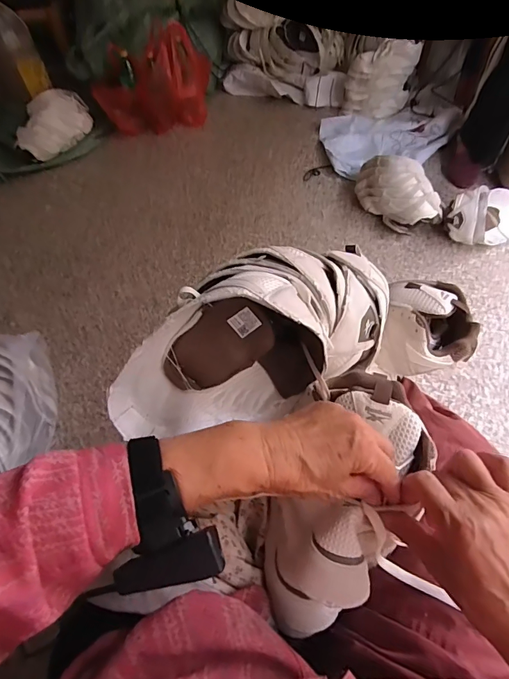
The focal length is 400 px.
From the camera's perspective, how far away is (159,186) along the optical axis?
134.2 cm

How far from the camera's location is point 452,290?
0.525 m

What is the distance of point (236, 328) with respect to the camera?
40.2 centimetres

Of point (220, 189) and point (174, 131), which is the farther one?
point (174, 131)

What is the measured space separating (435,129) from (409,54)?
263mm

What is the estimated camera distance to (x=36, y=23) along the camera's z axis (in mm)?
1528

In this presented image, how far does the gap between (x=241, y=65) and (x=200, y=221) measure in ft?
2.730

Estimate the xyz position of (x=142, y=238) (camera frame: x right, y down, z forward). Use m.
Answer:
(-0.332, -0.300, 1.194)

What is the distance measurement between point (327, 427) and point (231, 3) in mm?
1796

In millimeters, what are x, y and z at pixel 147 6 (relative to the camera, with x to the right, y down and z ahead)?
(-382, -1191, 1438)

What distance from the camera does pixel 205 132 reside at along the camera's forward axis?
149.1 cm

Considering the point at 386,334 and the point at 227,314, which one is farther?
the point at 386,334

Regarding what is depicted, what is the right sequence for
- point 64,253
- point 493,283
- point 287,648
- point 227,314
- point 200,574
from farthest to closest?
point 64,253 > point 493,283 > point 227,314 > point 287,648 > point 200,574

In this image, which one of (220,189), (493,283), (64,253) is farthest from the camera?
(220,189)

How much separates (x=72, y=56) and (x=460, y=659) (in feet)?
6.109

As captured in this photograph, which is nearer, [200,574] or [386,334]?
[200,574]

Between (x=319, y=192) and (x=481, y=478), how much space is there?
1123 mm

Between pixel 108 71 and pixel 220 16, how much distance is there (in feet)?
1.712

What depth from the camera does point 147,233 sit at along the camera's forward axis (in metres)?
1.212

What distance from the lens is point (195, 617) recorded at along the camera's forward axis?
31.7 cm

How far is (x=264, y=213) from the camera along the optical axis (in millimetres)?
1226

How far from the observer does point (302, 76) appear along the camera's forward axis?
153.8 cm

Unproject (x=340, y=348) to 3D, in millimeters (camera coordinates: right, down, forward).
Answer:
(94, 10, 443)
